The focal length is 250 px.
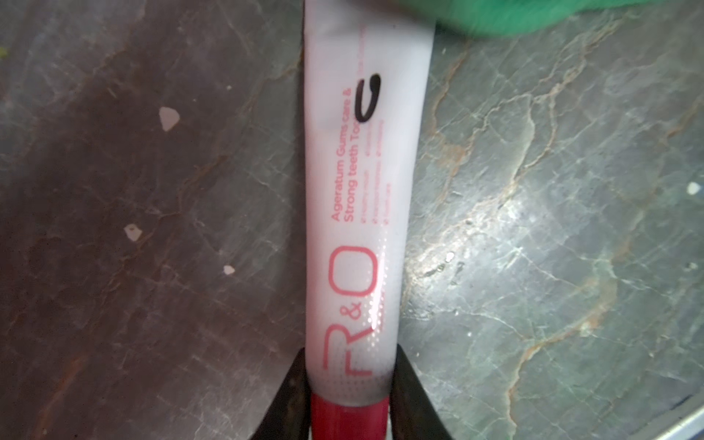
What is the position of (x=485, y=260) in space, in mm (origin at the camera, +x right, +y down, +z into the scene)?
(58, 17, 106)

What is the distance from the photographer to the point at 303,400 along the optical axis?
75mm

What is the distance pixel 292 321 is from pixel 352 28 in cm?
10.9

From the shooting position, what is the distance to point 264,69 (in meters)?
0.098

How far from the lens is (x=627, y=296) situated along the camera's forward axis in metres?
0.107

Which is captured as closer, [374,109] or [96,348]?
[374,109]

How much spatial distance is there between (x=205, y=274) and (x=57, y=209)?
6.8cm

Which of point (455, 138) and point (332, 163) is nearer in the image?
point (332, 163)

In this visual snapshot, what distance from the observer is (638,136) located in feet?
0.324

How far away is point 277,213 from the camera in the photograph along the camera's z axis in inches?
4.13

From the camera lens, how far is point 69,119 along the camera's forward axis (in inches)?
4.01

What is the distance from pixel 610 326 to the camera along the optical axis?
0.108 m

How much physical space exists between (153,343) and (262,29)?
0.136 meters

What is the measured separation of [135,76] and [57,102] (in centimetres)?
3.5

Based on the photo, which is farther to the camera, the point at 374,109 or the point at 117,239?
the point at 117,239

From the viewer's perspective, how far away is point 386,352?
75 mm

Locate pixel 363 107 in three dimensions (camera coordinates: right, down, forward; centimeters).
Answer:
(0.5, -3.3, 7.9)

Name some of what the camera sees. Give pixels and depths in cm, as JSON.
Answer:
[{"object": "red cap", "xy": [348, 415], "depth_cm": 7.3}, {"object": "toothpaste tube", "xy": [362, 190], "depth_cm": 7.6}, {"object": "grey table", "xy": [552, 247], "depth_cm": 10.5}]
